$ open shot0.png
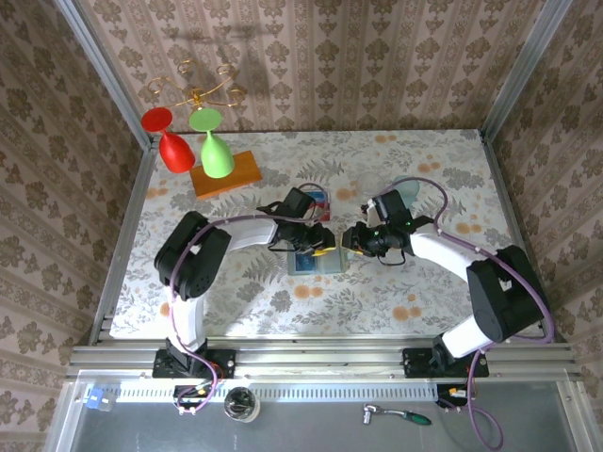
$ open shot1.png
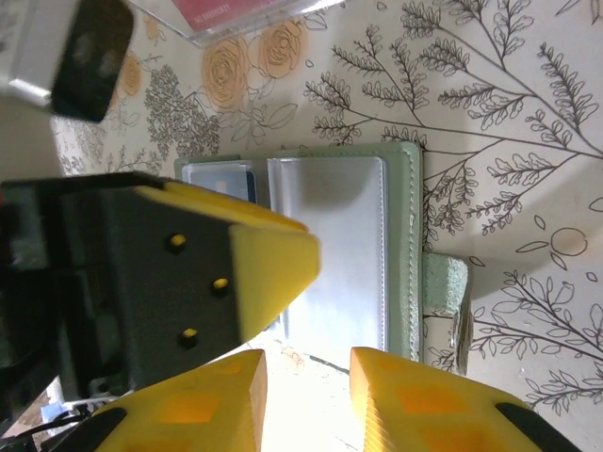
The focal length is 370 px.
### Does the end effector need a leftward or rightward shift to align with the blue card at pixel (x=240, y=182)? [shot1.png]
Left.

